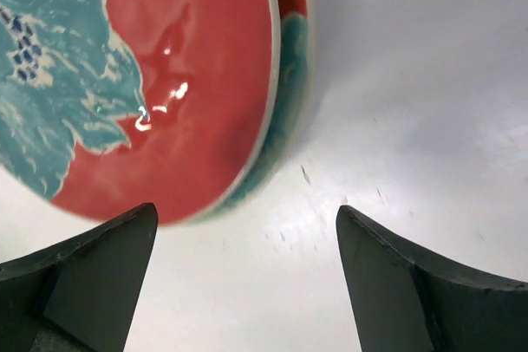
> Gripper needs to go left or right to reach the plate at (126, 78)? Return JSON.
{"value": "left"}
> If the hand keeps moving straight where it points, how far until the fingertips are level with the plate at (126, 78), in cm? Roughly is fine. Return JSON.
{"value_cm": 7}
